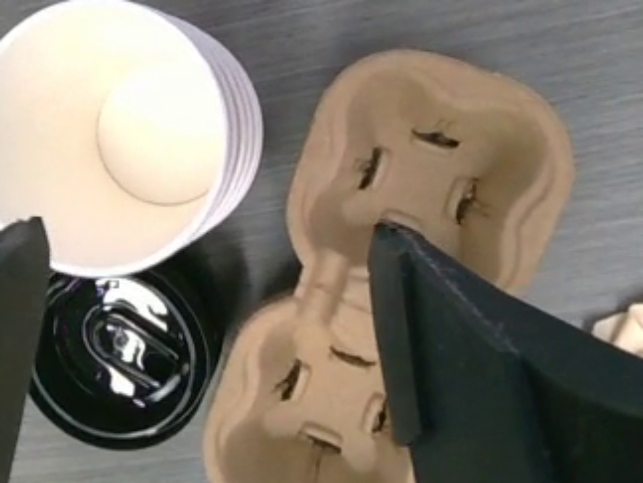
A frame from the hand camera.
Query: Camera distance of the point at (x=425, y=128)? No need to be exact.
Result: Estimated at 35 centimeters.
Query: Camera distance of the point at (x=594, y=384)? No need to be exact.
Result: Estimated at 8 centimeters.
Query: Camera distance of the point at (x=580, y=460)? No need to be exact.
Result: Estimated at 7 centimeters.
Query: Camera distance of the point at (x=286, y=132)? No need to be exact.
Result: Estimated at 39 centimeters.
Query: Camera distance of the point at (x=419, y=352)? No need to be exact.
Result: Estimated at 12 centimeters.
